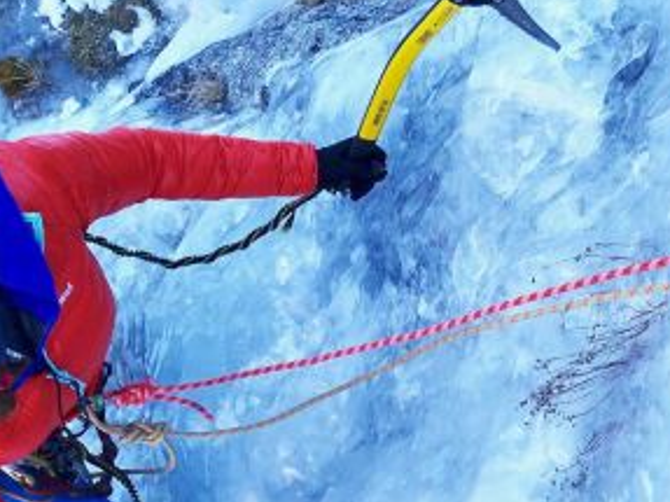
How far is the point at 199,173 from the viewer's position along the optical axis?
12.6 ft

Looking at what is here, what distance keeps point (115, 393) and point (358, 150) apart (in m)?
1.27

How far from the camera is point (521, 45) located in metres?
4.20

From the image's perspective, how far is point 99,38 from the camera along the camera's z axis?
7146 millimetres

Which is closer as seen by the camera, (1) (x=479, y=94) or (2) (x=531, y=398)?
(2) (x=531, y=398)

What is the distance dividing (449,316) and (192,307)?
4.77 feet

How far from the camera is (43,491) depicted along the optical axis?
4036mm

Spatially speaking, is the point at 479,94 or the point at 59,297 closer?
the point at 59,297

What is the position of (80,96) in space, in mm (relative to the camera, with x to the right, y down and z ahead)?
(-1540, -940, 7090)

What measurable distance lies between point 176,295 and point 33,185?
1.74 meters

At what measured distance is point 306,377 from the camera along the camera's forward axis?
443 centimetres

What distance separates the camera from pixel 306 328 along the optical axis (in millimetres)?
4594

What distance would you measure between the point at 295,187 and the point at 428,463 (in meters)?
1.09

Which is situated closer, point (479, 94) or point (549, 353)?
point (549, 353)

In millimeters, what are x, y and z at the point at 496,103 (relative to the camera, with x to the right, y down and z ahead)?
(599, -543, 4129)

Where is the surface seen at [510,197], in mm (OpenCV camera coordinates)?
(628, -191, 3978)

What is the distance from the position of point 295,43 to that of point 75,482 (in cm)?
264

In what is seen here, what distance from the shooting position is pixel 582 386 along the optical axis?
3.37 metres

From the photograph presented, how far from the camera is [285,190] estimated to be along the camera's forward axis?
405cm

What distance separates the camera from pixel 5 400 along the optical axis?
3145mm

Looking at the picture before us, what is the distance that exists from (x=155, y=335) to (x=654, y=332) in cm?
256
